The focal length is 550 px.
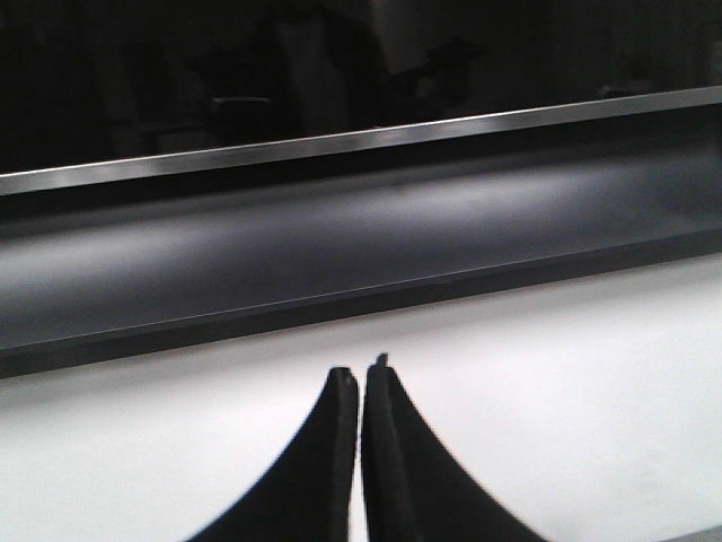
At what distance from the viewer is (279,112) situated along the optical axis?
0.381 m

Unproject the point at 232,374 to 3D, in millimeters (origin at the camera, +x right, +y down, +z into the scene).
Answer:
(-107, 106, 460)

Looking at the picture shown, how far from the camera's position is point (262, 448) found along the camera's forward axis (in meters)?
0.473

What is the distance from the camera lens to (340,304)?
399 millimetres

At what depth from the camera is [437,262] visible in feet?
1.387

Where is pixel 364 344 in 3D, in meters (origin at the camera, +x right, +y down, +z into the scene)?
(0.003, 0.086, 0.482)

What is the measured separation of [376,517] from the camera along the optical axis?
0.259ft

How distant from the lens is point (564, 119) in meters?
0.411

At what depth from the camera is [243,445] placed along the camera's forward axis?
469mm

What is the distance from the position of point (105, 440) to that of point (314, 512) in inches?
17.76

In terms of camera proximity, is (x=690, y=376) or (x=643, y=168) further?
(x=690, y=376)

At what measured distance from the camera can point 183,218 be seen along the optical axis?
1.288 ft

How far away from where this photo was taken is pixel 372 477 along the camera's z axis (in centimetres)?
8.2

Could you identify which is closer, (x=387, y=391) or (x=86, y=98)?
(x=387, y=391)

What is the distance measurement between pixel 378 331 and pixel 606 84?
27.0 centimetres

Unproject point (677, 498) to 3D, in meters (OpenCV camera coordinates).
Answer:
(0.316, 0.253, 0.558)

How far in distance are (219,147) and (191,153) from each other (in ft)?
0.065

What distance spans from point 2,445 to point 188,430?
13.9 cm

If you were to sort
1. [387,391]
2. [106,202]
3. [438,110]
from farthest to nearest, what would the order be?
[438,110] → [106,202] → [387,391]

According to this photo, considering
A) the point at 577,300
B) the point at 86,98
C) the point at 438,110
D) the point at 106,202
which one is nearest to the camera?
the point at 86,98

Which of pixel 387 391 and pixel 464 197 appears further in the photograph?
pixel 464 197

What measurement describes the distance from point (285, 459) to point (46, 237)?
14.41 inches
